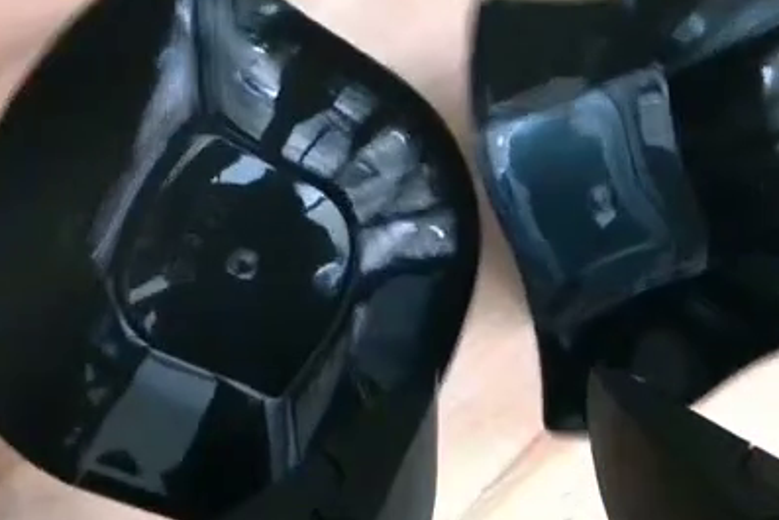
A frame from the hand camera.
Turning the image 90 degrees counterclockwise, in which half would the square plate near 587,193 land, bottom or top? top
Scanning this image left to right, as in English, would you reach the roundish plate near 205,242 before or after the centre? before
